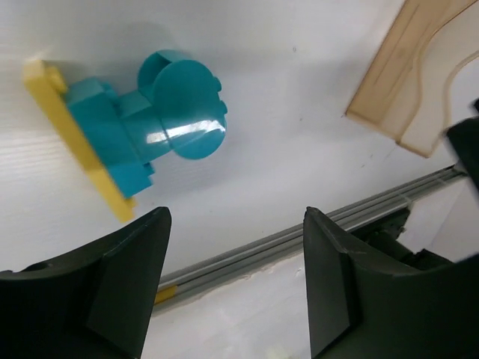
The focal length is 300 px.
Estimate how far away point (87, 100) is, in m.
0.141
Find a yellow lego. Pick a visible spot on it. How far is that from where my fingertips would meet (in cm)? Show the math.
Where the fingertips would meet: at (227, 215), depth ≈ 14.9 cm
Yellow lego: at (75, 137), depth ≈ 14.6 cm
Ahead = object depth − fingertip depth = 14.6 − 14.9 = -0.3 cm
Right of the fingertips ≈ -7.6 cm
Down from the fingertips ≈ -3.9 cm
Total distance = √(ahead² + right² + down²) = √((-0.3)² + (-7.6)² + (-3.9)²) = 8.5 cm
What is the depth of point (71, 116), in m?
0.140
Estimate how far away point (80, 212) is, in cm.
20.0
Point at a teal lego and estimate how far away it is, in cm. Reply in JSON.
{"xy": [161, 120], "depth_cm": 16.4}
